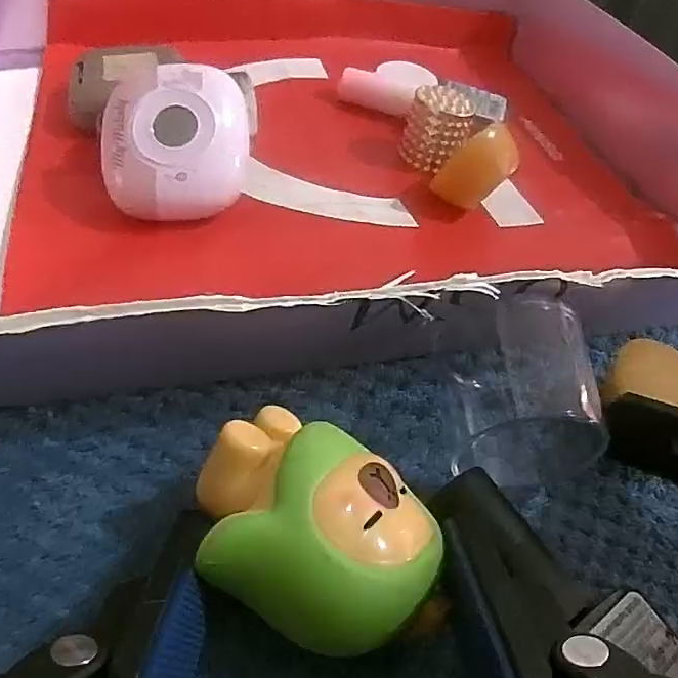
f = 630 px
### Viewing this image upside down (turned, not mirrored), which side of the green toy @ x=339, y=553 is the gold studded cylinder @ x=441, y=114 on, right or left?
left

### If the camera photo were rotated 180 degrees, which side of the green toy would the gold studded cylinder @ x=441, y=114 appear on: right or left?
left

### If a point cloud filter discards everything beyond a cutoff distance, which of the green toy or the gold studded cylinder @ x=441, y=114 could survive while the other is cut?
the green toy

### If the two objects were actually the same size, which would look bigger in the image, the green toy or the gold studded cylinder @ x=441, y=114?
the green toy

